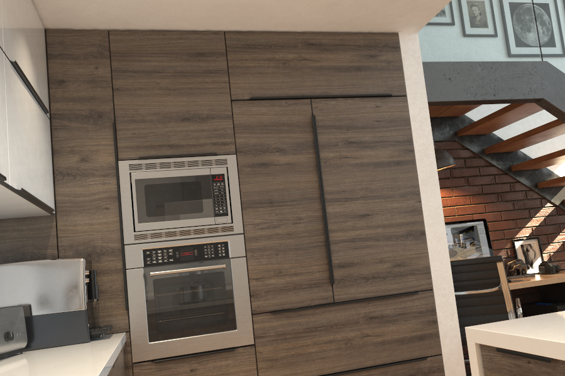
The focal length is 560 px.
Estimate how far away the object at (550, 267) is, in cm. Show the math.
Opposite edges: (538, 267), (559, 267)
Actual span ≈ 18.1 cm
Span in the image = 559 − 538 = 21 px
Depth = focal length × actual span / span in the image = 560 × 18.1 / 21 = 482.7 cm
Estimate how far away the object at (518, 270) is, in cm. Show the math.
Opposite edges: (505, 273), (530, 266)
Actual span ≈ 22.2 cm
Span in the image = √((530 − 505)² + (273 − 266)²) = 26 px
Depth = focal length × actual span / span in the image = 560 × 22.2 / 26 = 478.2 cm
